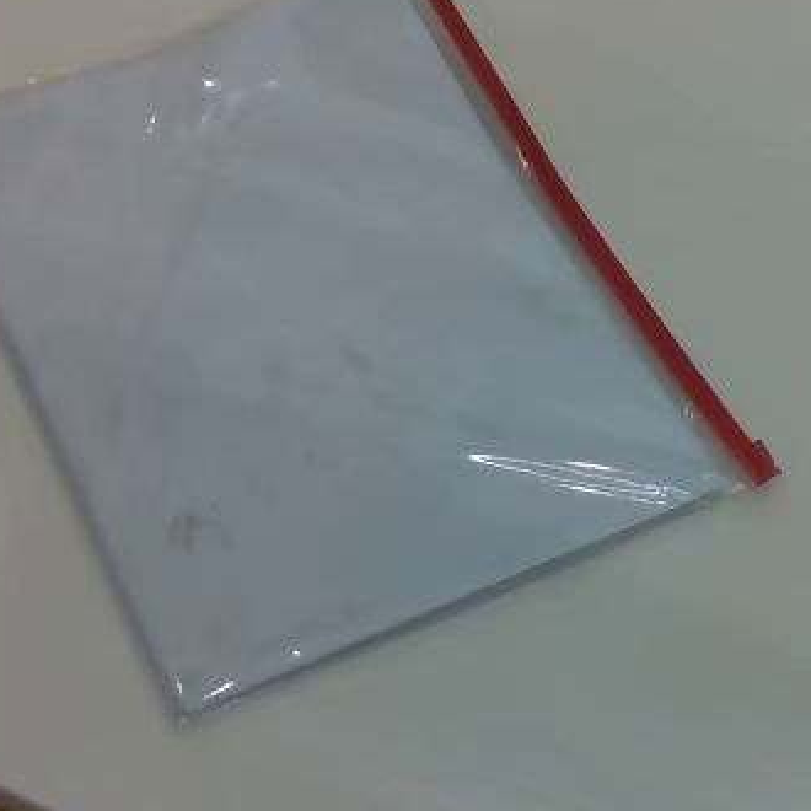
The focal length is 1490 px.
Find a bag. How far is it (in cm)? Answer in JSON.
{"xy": [313, 337], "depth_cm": 59.2}
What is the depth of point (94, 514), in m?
0.542
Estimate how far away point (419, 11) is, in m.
0.697
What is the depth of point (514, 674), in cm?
52.2
